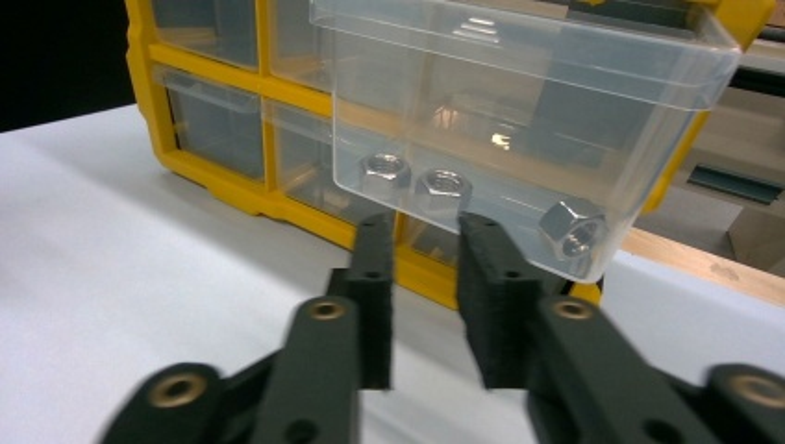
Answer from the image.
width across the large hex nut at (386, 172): 2.1 centimeters
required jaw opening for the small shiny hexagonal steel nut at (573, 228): 2.1 centimeters
